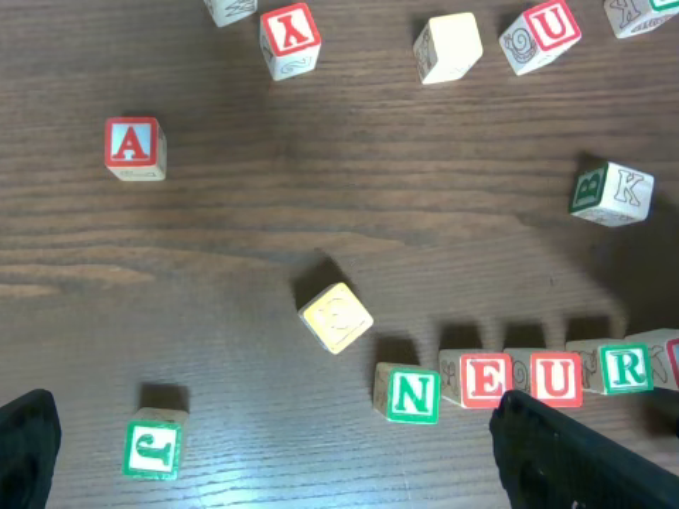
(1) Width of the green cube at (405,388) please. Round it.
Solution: 4 centimeters
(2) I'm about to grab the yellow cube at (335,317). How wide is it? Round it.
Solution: 3 centimeters
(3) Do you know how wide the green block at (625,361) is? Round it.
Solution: 3 centimeters
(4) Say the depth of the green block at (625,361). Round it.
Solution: 26 centimeters
